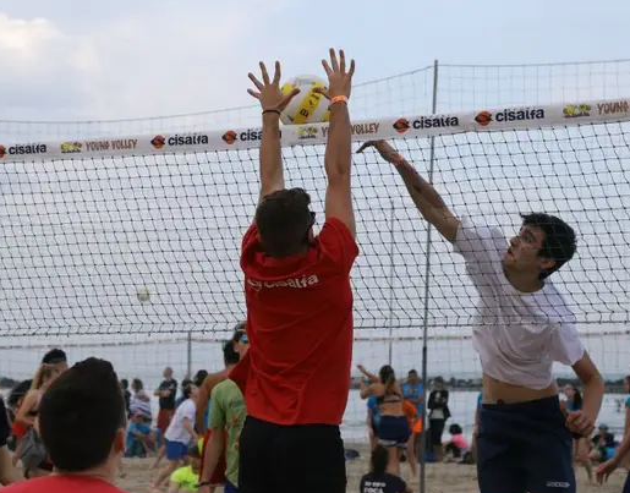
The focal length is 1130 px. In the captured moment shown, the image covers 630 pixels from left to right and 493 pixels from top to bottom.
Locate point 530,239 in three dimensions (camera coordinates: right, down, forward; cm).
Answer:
(106, -4, 561)

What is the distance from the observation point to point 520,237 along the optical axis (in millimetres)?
5634

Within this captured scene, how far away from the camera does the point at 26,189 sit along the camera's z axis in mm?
8083

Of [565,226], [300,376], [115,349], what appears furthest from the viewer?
[115,349]

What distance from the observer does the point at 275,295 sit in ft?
13.6

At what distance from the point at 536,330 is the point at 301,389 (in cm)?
181

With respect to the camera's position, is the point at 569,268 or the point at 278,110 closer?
the point at 278,110

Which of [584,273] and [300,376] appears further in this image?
[584,273]

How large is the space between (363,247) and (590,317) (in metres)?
1.79

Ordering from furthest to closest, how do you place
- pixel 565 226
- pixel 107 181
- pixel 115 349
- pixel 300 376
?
pixel 115 349, pixel 107 181, pixel 565 226, pixel 300 376

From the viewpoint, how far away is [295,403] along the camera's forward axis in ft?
13.6

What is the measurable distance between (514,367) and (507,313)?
0.92ft

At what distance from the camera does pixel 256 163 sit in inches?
301

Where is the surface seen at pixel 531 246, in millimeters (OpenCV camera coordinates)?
(1063, 0, 5600)

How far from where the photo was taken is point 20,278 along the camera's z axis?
7835 millimetres

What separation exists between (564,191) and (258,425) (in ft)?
11.4

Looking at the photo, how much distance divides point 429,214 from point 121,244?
2.88 meters

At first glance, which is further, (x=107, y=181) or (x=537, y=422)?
(x=107, y=181)

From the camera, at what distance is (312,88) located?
6399 millimetres

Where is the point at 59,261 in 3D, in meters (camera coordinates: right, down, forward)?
(-1.80, 0.10, 7.94)

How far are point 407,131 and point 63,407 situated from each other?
4.17 meters

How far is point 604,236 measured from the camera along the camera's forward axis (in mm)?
6790

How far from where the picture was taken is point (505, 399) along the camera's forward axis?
18.7ft
